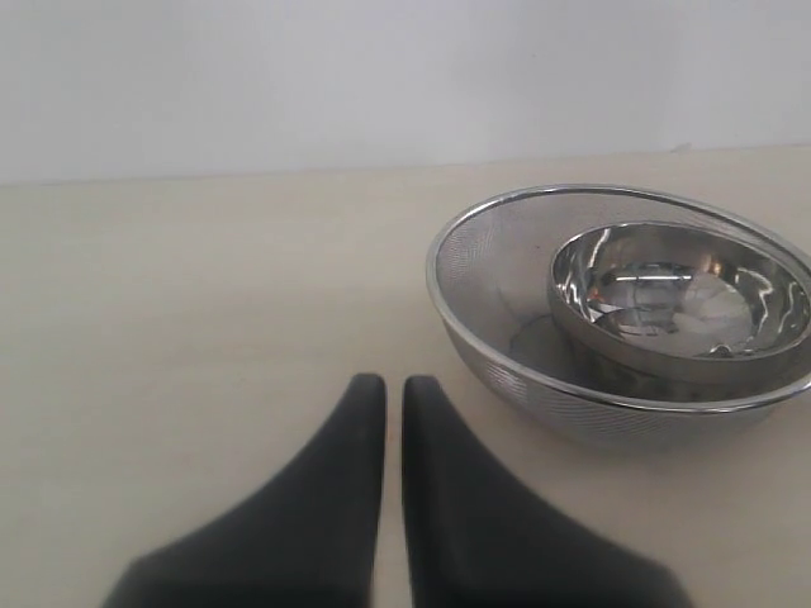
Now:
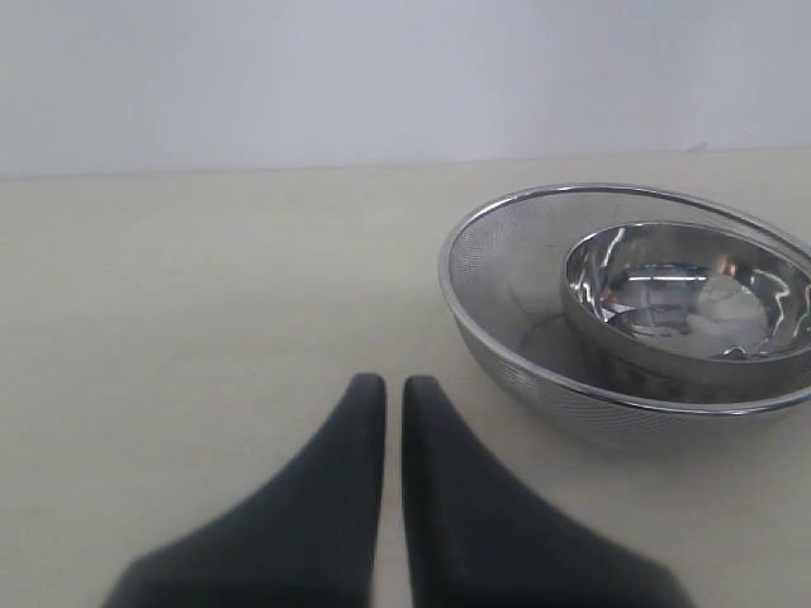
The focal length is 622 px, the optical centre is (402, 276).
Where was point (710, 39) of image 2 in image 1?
[692, 40]
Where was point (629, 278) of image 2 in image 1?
[615, 278]
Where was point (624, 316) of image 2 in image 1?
[611, 315]
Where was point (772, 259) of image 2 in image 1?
[756, 257]
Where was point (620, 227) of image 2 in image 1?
[606, 227]
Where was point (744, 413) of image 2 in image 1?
[730, 411]
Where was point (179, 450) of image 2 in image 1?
[167, 458]
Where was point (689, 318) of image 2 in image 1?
[676, 317]
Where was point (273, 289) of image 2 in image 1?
[260, 294]
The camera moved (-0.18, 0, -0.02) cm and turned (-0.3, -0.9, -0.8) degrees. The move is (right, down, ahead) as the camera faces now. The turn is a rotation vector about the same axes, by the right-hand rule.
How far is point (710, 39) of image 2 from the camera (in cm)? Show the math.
Same point in image 1: (692, 40)
Lens distortion: small
Corrected for the turn = (692, 40) rotated by (0.3, 0.9, 0.8) degrees = (708, 39)
Parallax in x = 708 - 710 = -2 px, too small to triangulate
Depth ≈ 62.8 cm
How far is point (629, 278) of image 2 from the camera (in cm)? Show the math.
Same point in image 1: (615, 278)
Lens distortion: small
Corrected for the turn = (615, 278) rotated by (0.3, 0.9, 0.8) degrees = (626, 278)
Parallax in x = 626 - 629 = -3 px, too small to triangulate
Depth ≈ 39.7 cm
